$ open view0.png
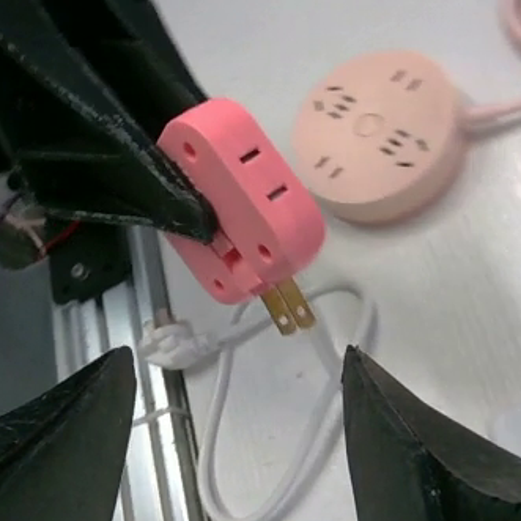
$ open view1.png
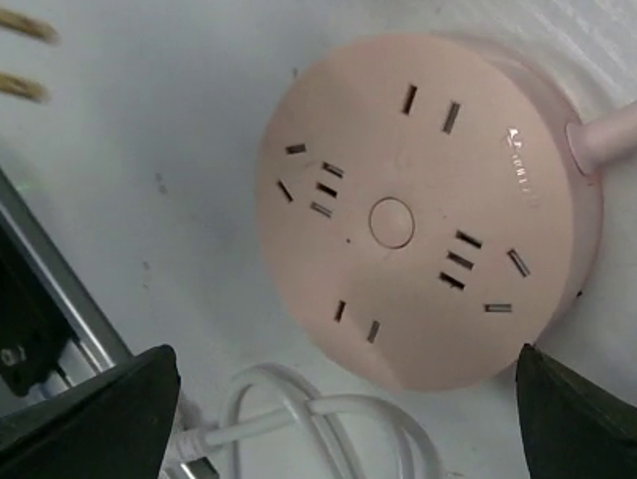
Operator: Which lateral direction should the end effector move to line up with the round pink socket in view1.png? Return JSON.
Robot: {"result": "right"}
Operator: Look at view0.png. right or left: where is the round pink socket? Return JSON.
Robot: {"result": "right"}
